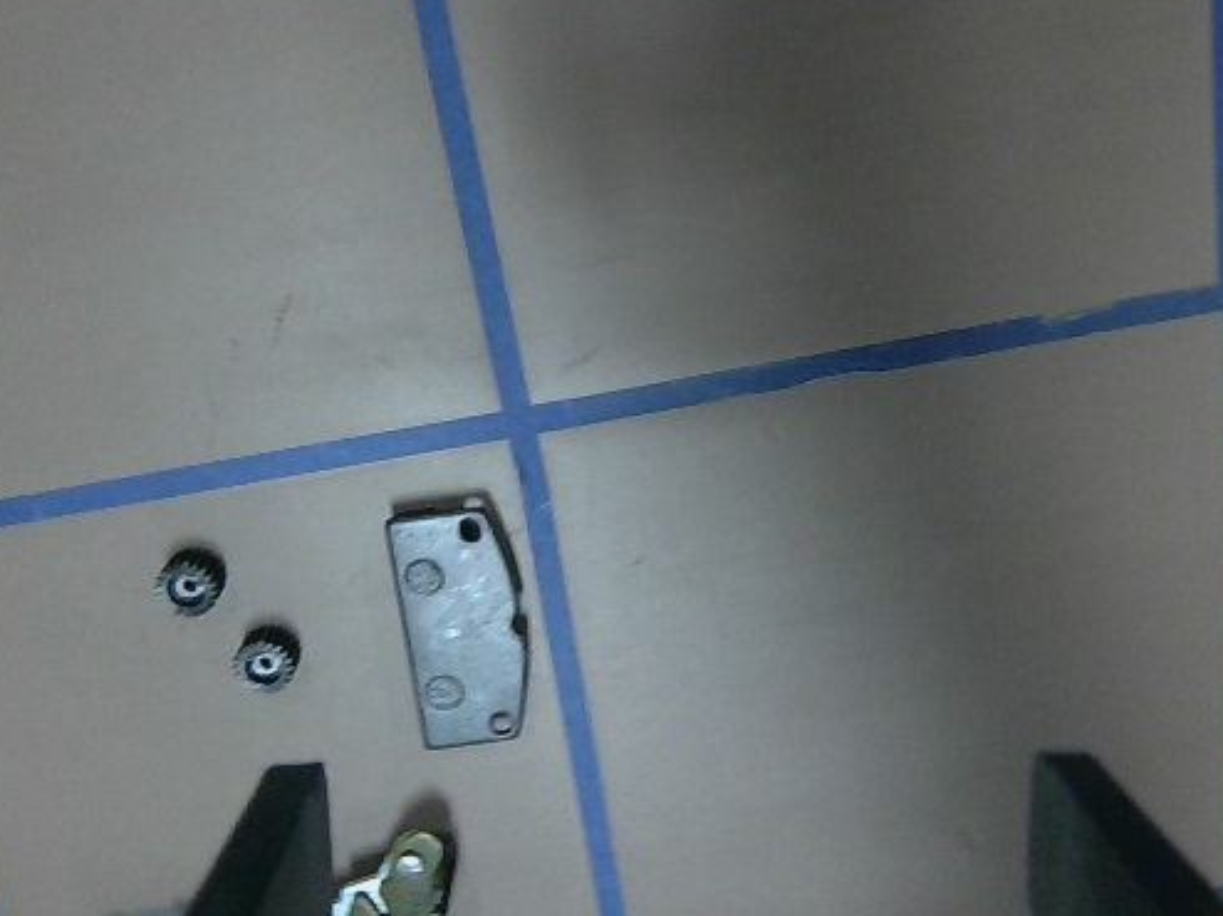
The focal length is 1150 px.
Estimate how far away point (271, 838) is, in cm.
12.5
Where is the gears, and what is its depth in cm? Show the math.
Position in the image: (189, 578)
Endpoints: (171, 603), (216, 558)
Size in the image = sqrt((216 - 171)**2 + (603 - 558)**2) = 64 px
True size ~ 2.2 cm
Distance from the camera = focal length * true size / size in the image = 1150 * 2.2 / 64 = 39.5 cm
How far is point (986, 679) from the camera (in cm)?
41.8
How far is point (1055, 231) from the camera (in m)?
0.37
